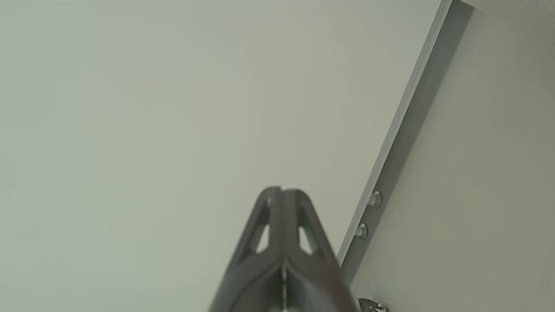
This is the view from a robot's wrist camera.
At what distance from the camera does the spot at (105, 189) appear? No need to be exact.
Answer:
The spot at (105, 189) sits about 75 centimetres away.
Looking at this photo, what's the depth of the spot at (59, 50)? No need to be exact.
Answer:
Around 63 centimetres.
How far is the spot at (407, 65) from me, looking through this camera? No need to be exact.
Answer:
Estimated at 74 centimetres.
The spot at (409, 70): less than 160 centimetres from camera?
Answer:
Yes
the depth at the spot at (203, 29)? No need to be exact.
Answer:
Its depth is about 65 centimetres.
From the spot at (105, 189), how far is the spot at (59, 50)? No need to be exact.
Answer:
Around 26 centimetres, point to point.
